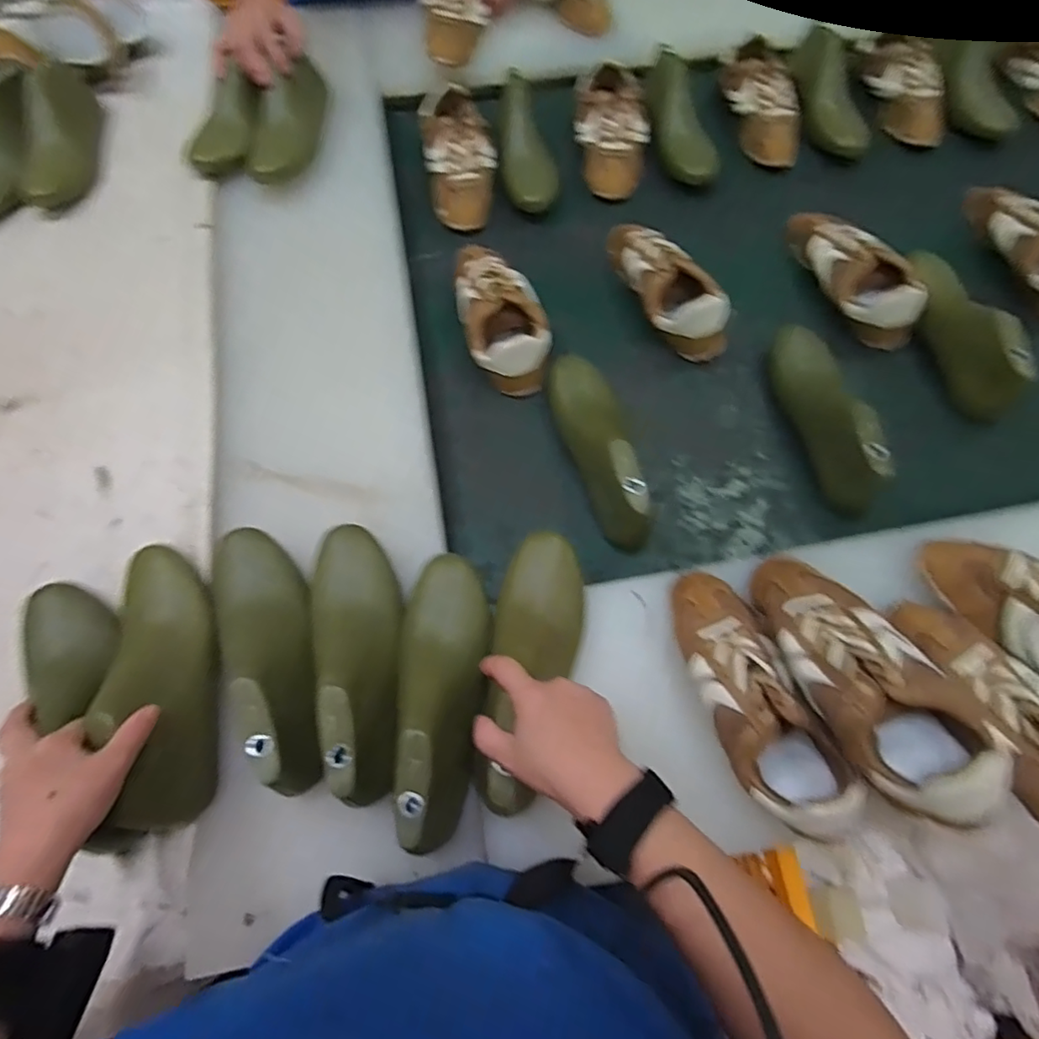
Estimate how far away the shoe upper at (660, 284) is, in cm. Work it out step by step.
Endpoints: (611, 229), (724, 351)
Real size ≈ 21.0 cm
Apparent size = √((724 - 611)² + (351 - 229)²) = 166 px
Focal length ≈ 570 px
Depth = focal length · real size / apparent size = 570 · 21.0 / 166 = 72.1 cm
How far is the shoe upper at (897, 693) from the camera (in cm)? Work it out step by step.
Endpoints: (750, 581), (1004, 806)
Real size ≈ 26.7 cm
Apparent size = √((1004 - 750)² + (806 - 581)²) = 339 px
Depth = focal length · real size / apparent size = 570 · 26.7 / 339 = 44.9 cm
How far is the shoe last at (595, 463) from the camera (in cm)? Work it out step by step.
Endpoints: (564, 355), (638, 551)
Real size ≈ 22.8 cm
Apparent size = √((638 - 564)² + (551 - 355)²) = 210 px
Depth = focal length · real size / apparent size = 570 · 22.8 / 210 = 61.9 cm
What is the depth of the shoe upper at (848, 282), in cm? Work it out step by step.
Endpoints: (799, 213), (903, 346)
Real size ≈ 21.6 cm
Apparent size = √((903 - 799)² + (346 - 213)²) = 169 px
Depth = focal length · real size / apparent size = 570 · 21.6 / 169 = 72.9 cm
